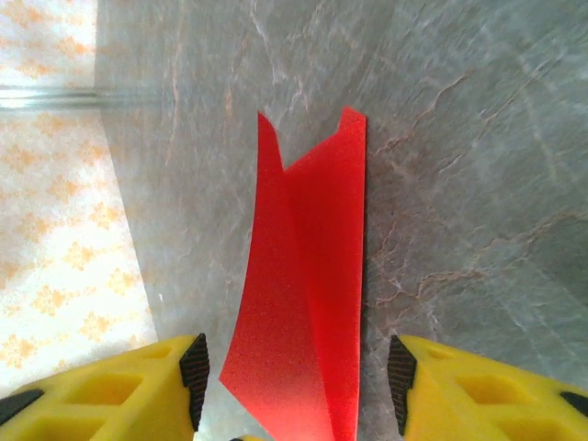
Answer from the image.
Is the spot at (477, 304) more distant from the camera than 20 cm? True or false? False
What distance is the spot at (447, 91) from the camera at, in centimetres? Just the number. 11.7
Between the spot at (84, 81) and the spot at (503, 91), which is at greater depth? spot at (84, 81)
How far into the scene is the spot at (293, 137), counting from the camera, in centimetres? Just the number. 19.2
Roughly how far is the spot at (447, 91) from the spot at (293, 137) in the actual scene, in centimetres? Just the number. 9.1
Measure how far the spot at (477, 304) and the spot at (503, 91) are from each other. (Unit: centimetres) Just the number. 6.9
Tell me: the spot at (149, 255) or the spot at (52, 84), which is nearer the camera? spot at (149, 255)
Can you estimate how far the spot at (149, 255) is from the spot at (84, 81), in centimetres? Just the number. 41.7
